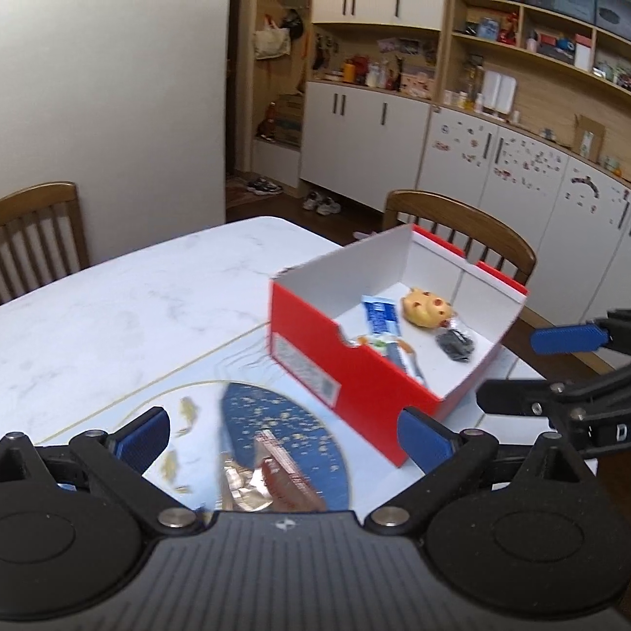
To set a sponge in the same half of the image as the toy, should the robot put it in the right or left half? Right
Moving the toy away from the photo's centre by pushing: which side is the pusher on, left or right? Left
